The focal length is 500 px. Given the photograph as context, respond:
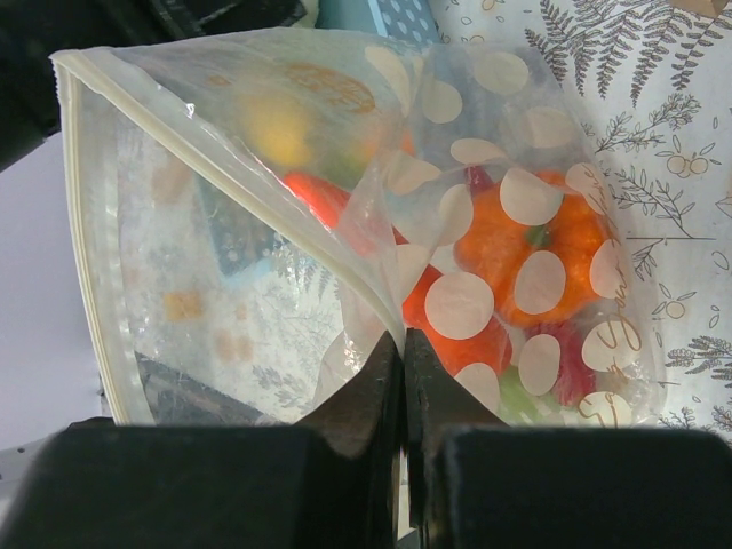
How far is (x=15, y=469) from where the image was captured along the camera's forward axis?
43.3cm

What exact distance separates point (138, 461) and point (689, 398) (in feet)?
0.959

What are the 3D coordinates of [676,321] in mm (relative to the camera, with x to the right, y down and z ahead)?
(167, 26, 252)

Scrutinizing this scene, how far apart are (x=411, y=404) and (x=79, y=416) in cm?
85.8

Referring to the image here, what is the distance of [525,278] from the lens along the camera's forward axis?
20.1 cm

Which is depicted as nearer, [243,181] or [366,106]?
[243,181]

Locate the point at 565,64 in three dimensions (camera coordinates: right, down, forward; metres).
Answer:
(0.118, -0.124, 0.282)

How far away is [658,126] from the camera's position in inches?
9.88

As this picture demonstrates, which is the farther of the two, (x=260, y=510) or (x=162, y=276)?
(x=162, y=276)

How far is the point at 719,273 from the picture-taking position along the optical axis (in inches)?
9.31

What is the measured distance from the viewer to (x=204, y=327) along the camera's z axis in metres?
0.183

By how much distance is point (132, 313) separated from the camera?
0.177 metres

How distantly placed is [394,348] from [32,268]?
2.481 feet

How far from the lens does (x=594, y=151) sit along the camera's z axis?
0.898 feet

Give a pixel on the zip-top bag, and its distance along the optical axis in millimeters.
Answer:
(294,126), 140 millimeters

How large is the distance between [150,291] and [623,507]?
0.171m

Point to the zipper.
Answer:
[78,217]

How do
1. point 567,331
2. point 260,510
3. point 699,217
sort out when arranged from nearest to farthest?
point 260,510 → point 567,331 → point 699,217

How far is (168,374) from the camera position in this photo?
0.185 meters
